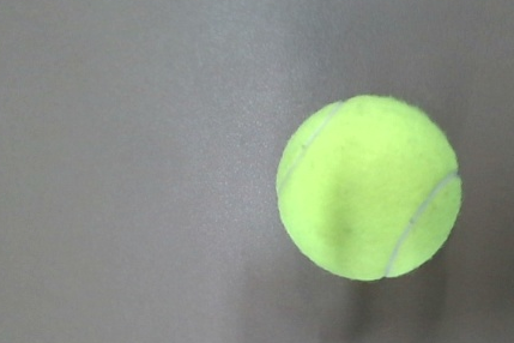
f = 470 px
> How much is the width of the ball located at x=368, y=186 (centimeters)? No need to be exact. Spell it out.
six centimetres
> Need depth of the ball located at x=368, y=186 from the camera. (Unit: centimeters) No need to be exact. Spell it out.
fifteen centimetres
